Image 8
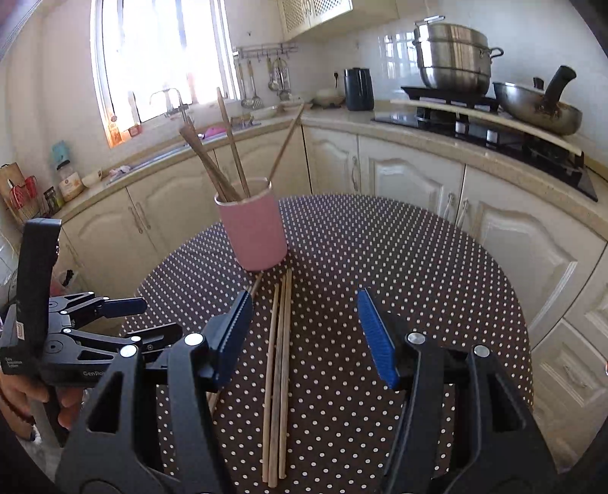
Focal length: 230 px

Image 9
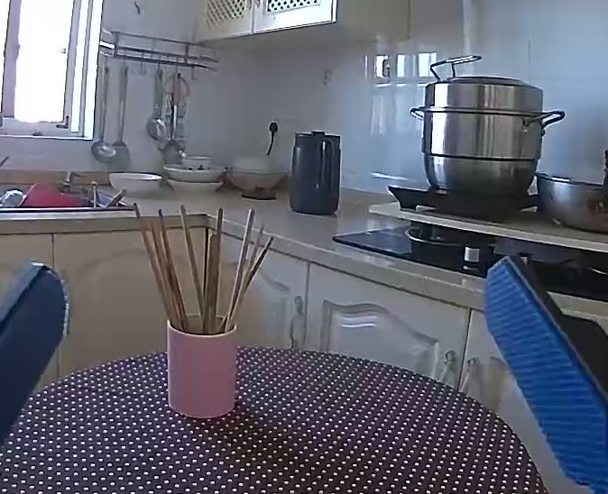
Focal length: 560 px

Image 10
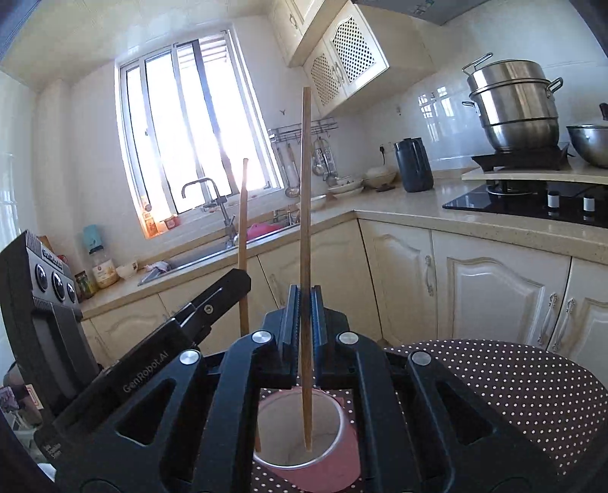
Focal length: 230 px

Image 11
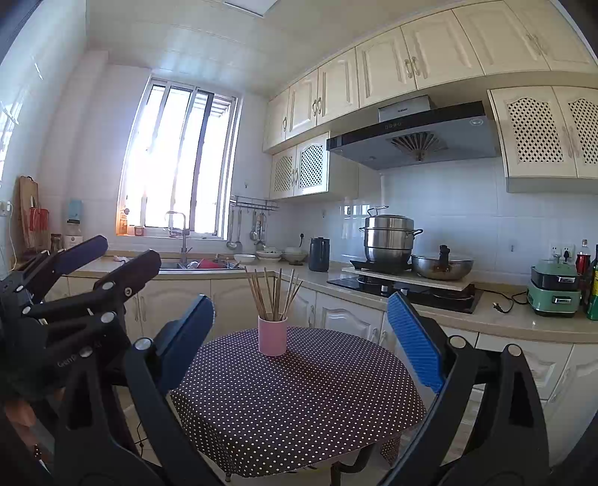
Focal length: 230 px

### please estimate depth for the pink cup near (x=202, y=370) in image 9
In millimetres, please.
609

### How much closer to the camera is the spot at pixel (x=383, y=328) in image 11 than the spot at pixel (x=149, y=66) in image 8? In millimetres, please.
145

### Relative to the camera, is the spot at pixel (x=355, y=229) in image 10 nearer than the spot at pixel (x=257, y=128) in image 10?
Yes.

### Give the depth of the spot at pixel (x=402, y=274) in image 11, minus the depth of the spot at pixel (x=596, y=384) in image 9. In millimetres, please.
906

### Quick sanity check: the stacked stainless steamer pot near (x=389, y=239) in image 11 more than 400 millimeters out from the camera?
Yes.

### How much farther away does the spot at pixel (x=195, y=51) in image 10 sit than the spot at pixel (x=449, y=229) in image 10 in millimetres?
675

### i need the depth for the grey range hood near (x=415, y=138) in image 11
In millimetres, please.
984

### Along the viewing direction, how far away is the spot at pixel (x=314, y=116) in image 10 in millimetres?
1401

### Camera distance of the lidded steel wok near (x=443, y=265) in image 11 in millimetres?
785

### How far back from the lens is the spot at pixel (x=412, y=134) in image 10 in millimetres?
1166

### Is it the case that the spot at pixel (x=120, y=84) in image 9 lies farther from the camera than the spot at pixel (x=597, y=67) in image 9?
Yes.

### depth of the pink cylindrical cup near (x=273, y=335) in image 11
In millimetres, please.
562

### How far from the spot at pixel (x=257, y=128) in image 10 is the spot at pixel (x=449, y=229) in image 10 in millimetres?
1291

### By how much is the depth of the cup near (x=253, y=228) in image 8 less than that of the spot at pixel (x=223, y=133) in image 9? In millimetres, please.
1811

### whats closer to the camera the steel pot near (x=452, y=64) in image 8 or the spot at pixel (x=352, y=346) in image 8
spot at pixel (x=352, y=346) in image 8

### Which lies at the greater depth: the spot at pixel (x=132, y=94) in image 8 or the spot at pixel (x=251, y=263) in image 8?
spot at pixel (x=132, y=94) in image 8

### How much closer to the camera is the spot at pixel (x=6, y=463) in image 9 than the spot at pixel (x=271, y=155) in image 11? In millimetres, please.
1610

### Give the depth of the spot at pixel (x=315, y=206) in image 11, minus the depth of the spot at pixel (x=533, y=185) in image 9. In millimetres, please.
801

